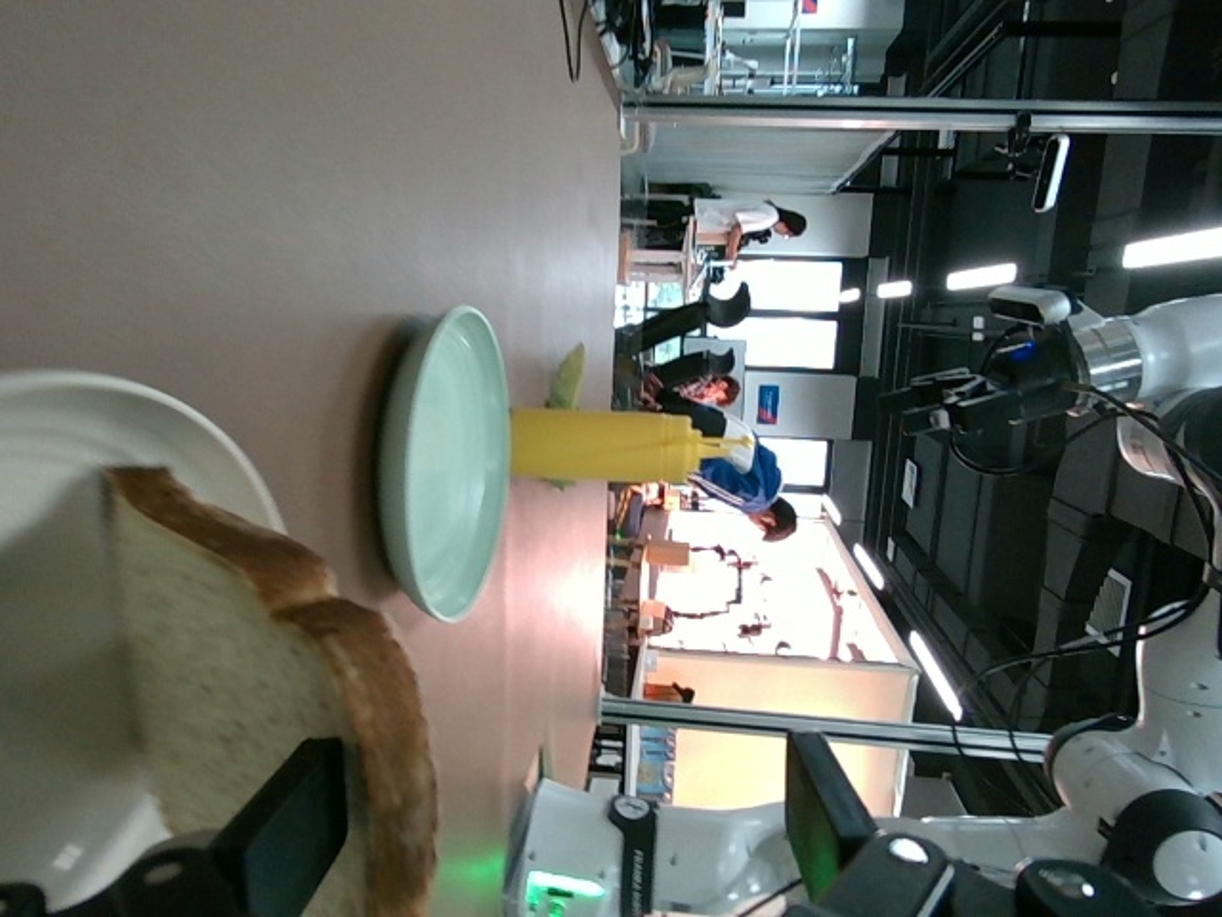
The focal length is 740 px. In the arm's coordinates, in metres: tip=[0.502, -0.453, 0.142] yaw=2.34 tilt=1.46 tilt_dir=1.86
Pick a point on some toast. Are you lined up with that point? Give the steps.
Toast: at (239, 698)
Where the gripper would land if lowered vertically: (258, 717)
Error right in the image ~ 0.002 m
Error up in the image ~ 0.002 m
Image right, in the arm's axes = (cos(yaw), sin(yaw)) = (cos(2.34), sin(2.34)) = (-0.696, 0.718)
Image up, in the arm's axes = (-sin(yaw), cos(yaw)) = (-0.718, -0.696)
Move = error right * image right + error up * image up = 0.002 * (-0.696, 0.718) + 0.002 * (-0.718, -0.696) = (-0.003, 0.000) m
New position = tip + move = (0.502, -0.453) + (-0.003, 0.000) = (0.499, -0.453) m
Length of the move = sqrt((-0.003)**2 + 0.000**2) = 0.003 m
Lined up (within 0.02 m)? 0.003 < 0.02, so yes
